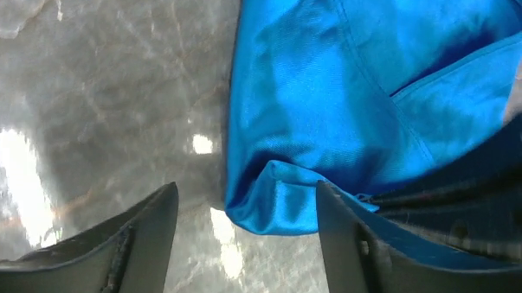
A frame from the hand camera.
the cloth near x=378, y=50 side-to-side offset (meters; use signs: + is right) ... 0.087
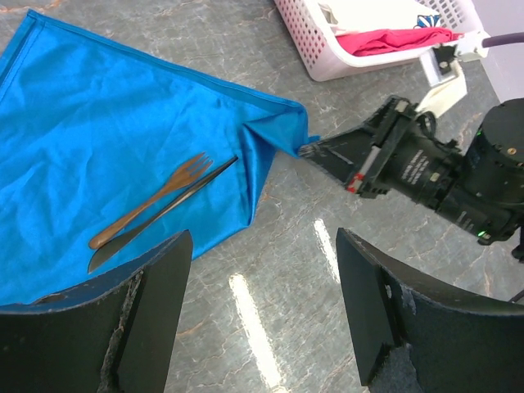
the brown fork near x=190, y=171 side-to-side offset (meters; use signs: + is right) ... -0.090
